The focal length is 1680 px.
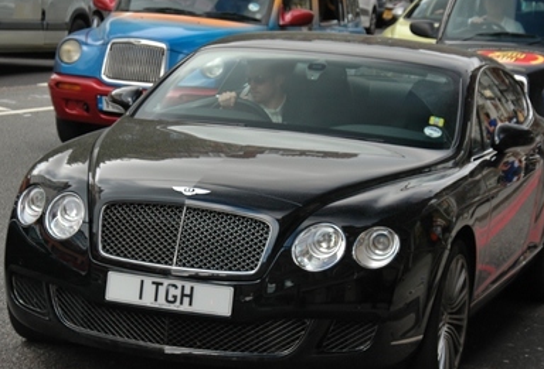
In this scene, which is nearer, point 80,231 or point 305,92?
point 80,231

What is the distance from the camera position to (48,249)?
641cm

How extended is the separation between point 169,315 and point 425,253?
99 centimetres

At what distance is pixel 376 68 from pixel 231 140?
95 cm

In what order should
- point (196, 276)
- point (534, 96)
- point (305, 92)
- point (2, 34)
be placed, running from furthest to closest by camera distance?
point (2, 34) → point (534, 96) → point (305, 92) → point (196, 276)

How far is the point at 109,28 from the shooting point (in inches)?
570

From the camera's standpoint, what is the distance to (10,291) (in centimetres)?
665

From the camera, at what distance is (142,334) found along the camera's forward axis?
626 centimetres

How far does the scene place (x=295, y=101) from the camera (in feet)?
24.8

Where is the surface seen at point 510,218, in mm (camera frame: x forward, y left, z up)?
(7691, -1089, -155)

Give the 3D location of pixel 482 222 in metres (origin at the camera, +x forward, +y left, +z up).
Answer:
(7.07, -0.88, -0.16)

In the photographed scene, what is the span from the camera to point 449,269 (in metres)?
6.56

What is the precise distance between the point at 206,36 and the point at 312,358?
8.50 meters

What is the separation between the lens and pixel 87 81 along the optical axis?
1397cm

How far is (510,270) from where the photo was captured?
7840 mm

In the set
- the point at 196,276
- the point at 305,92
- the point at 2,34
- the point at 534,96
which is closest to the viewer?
the point at 196,276

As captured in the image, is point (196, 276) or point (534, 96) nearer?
point (196, 276)

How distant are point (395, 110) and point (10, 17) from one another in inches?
591

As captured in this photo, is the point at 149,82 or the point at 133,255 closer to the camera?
the point at 133,255

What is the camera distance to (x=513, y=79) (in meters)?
8.87

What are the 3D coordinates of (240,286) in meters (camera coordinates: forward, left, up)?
(6.08, 0.12, -0.37)

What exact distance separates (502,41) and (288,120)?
6887mm

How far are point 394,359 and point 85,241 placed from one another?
48.7 inches
